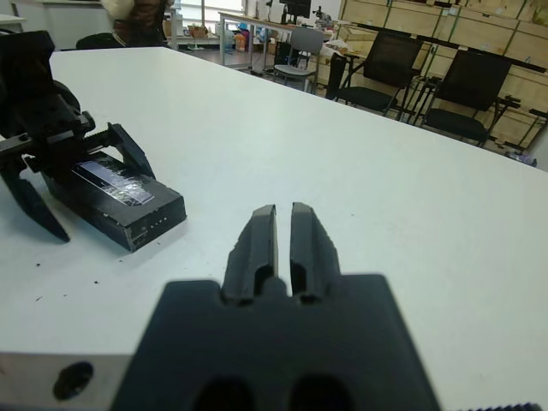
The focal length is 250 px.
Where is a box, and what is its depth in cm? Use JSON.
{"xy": [124, 203], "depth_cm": 19.6}
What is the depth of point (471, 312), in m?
0.197
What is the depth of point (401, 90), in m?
2.450
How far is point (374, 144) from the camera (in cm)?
46.8
